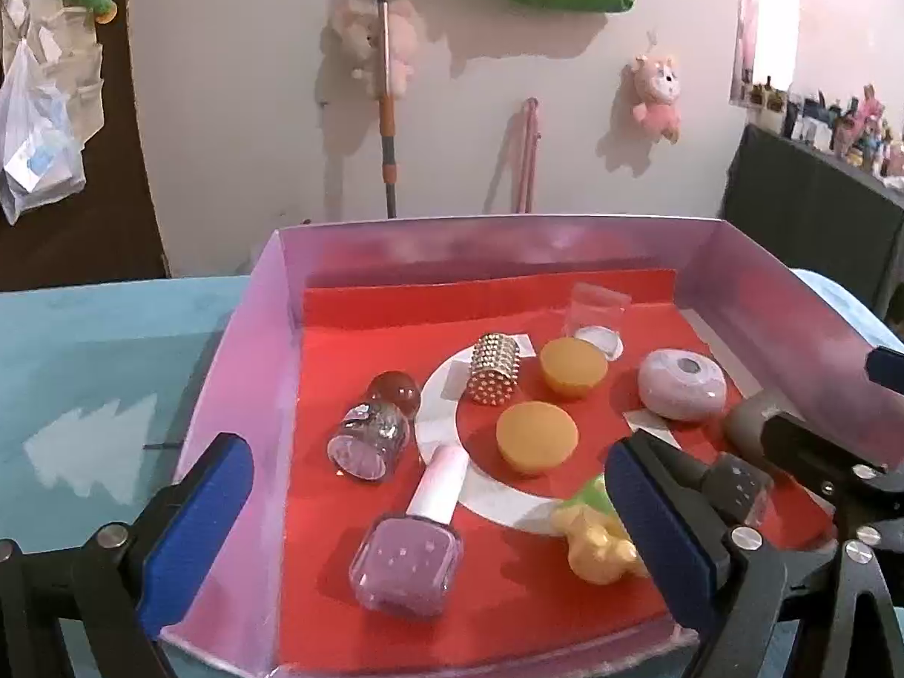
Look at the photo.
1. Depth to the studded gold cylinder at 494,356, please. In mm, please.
227 mm
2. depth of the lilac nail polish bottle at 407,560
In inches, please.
5 in
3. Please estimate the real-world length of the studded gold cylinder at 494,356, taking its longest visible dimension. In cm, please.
4 cm
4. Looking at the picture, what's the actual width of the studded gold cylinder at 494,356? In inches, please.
1 in
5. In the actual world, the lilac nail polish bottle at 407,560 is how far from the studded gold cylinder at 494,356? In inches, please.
5 in
